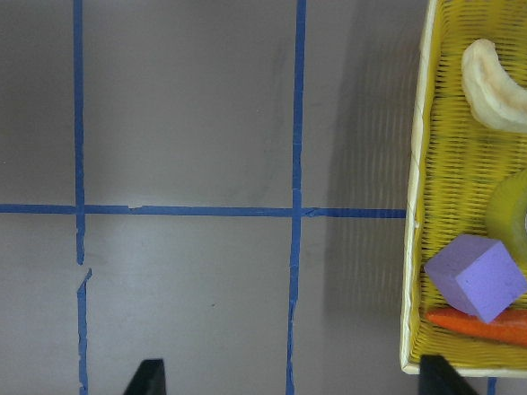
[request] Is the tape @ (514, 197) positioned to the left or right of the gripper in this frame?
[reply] Right.
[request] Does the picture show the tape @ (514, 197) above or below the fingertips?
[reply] Above.
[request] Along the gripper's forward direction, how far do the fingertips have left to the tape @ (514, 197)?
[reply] 27.2 centimetres.
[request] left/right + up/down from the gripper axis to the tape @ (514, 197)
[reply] Right 24.7 centimetres / up 5.0 centimetres.
